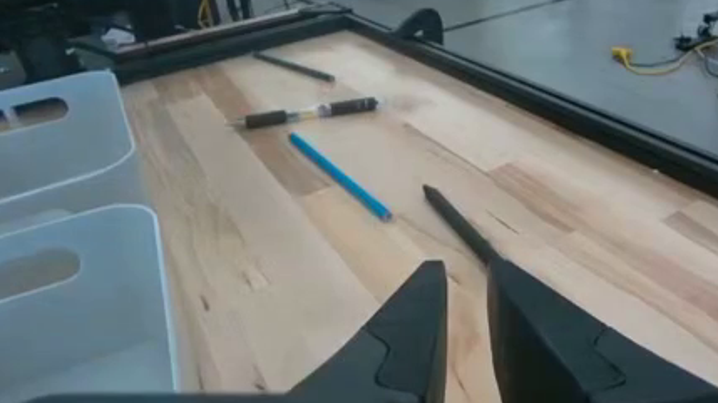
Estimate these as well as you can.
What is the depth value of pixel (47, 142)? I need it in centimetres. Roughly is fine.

45

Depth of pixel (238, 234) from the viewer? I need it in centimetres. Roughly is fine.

37

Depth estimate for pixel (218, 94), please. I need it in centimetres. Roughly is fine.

60

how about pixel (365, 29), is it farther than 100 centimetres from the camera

No

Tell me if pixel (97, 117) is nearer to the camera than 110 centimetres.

Yes

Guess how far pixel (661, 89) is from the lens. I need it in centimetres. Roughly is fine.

243

